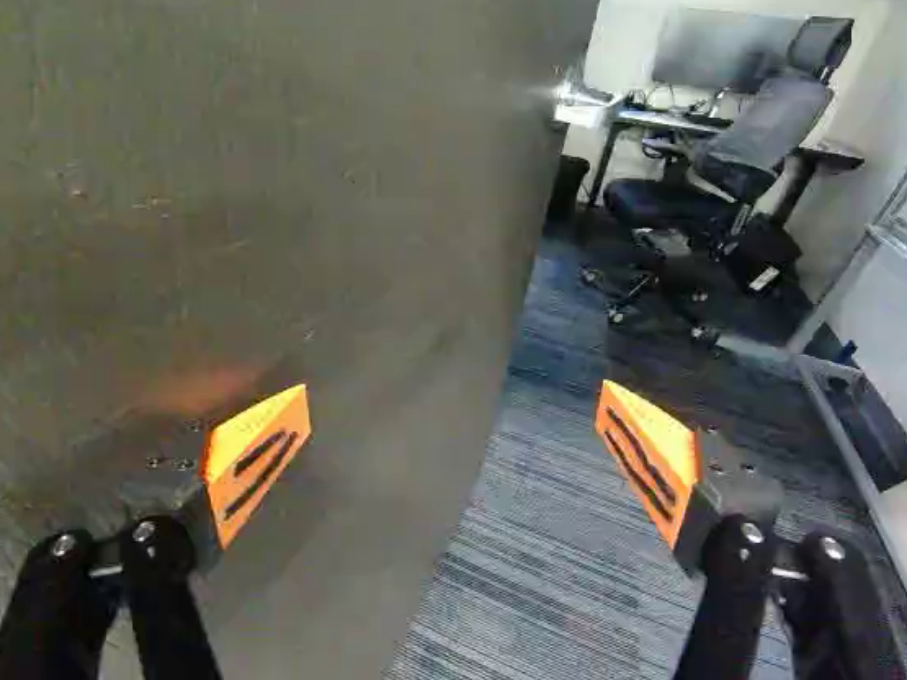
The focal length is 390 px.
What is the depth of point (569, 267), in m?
2.223
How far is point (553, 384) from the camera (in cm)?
144.6
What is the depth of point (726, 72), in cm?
217.5
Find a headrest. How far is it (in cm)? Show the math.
Position in the image: (819, 46)
Endpoints: (798, 31), (845, 55)
Apparent span = √((845 − 798)² + (55 − 31)²) = 53 px
Real span ≈ 18.0 cm
Distance from the camera = focal length × real span ÷ apparent span = 390 × 18.0 ÷ 53 = 132.5 cm
